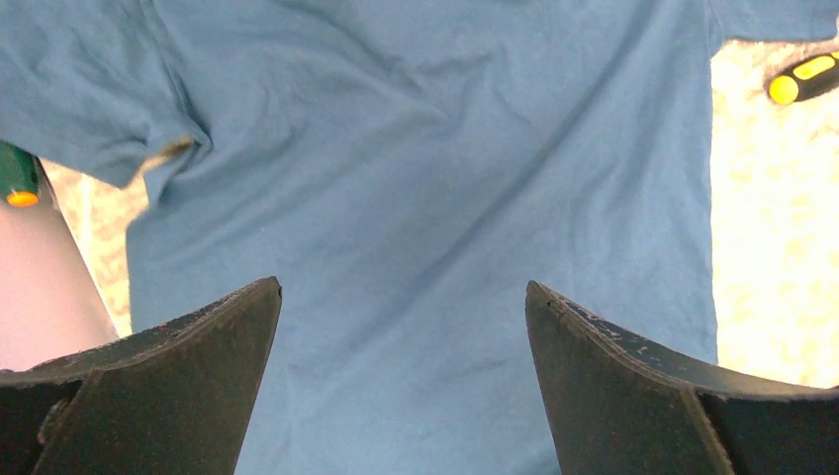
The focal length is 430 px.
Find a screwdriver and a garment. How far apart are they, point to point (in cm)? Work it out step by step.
Screwdriver: at (808, 79), depth ≈ 32.0 cm
Garment: at (449, 148), depth ≈ 31.8 cm
Offset across the image ≈ 27.7 cm
Depth offset = 32.0 - 31.8 = 0.2 cm
Total distance = sqrt(offset across the image^2 + depth offset^2) = sqrt(27.7^2 + 0.2^2) = 27.7 cm
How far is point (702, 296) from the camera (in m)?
0.347
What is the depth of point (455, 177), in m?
0.325
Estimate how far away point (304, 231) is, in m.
0.327
